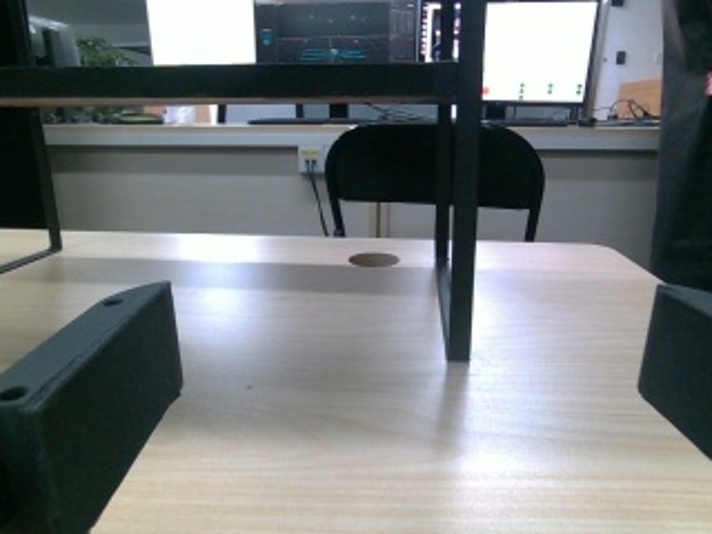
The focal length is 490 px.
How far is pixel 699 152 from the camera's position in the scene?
1137 millimetres

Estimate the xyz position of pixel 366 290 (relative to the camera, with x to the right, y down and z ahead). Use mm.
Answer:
(8, 18, 375)

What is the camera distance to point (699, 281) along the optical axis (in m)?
1.166

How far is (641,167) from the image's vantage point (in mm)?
1412

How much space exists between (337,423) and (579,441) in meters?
0.097

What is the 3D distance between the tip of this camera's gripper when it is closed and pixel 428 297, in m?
0.248

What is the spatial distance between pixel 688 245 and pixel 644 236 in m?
0.300

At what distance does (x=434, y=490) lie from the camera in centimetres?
16.2

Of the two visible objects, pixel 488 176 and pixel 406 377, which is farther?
pixel 488 176

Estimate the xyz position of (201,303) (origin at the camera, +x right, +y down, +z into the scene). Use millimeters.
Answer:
(-109, 26, 343)

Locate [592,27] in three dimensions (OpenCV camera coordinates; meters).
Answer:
(0.810, -0.818, 1.629)

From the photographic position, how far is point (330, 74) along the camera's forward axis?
214 millimetres

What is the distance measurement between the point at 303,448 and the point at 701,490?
0.140m

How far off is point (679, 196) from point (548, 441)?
1.248 meters

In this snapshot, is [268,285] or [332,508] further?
[268,285]

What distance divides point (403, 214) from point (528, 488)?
1349 mm

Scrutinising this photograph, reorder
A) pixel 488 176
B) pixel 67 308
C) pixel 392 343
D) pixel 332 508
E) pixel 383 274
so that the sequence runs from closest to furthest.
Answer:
pixel 332 508 → pixel 392 343 → pixel 67 308 → pixel 383 274 → pixel 488 176

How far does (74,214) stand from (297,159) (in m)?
0.809

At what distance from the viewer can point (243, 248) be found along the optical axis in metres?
0.503

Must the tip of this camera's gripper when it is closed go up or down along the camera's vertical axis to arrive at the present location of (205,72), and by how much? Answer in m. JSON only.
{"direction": "up", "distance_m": 0.095}

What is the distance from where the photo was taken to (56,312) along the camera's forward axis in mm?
329

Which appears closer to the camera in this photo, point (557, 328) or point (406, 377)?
point (406, 377)

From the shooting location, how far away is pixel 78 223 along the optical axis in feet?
5.536

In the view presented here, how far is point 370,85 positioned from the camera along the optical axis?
0.213 metres

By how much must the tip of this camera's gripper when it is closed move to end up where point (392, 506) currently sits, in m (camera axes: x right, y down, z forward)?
(0.001, 0.071, 0.043)

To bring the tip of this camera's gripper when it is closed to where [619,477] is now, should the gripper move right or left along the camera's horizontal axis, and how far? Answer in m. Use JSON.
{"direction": "right", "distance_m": 0.082}

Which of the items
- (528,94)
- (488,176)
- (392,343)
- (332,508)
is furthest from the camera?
(528,94)
